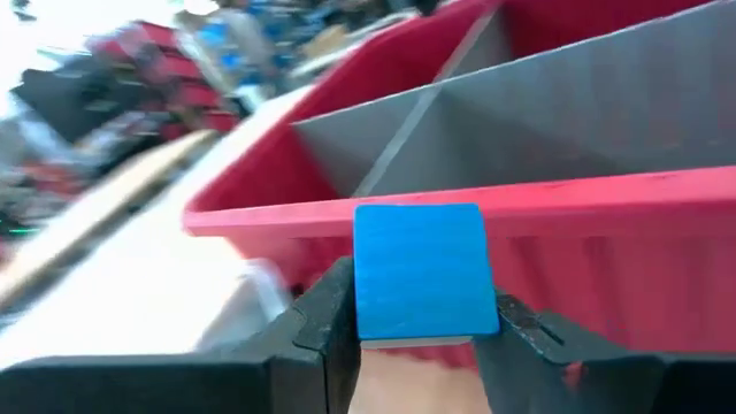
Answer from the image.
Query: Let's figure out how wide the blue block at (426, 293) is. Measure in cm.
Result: 2.9 cm
